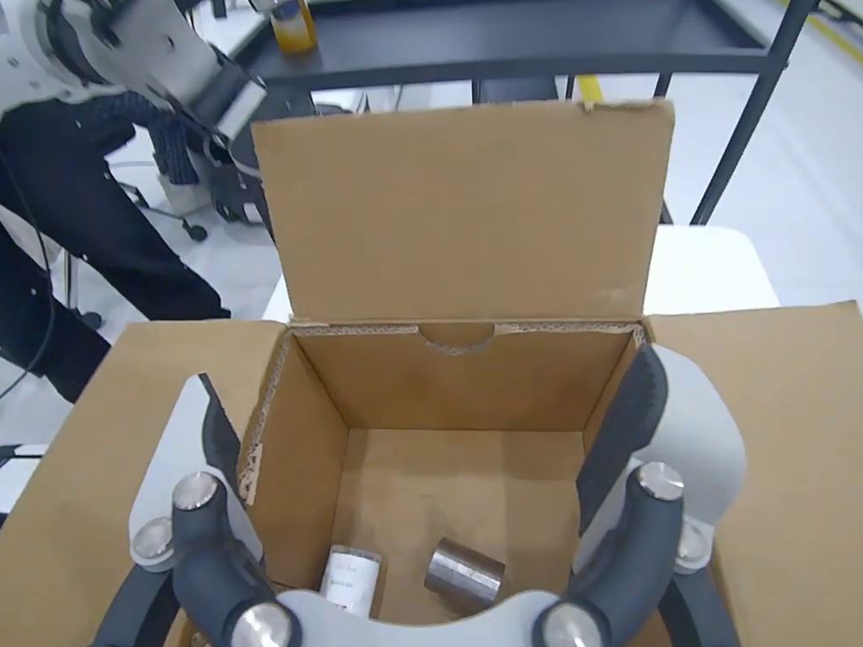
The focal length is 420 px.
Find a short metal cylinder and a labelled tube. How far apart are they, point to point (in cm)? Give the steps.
Short metal cylinder: pixel (462, 577), depth ~ 28.1 cm
Labelled tube: pixel (353, 577), depth ~ 29.1 cm
Difference in the image plane ~ 7.6 cm
Depth difference = 29.1 - 28.1 = 1.0 cm
Total distance = sqrt(difference in the image plane**2 + depth difference**2) = sqrt(7.6**2 + 1.0**2) = 7.7 cm
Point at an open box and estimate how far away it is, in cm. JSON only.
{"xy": [457, 222], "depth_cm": 22.7}
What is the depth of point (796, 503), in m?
0.175
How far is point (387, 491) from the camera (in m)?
0.351
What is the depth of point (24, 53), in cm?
24.0
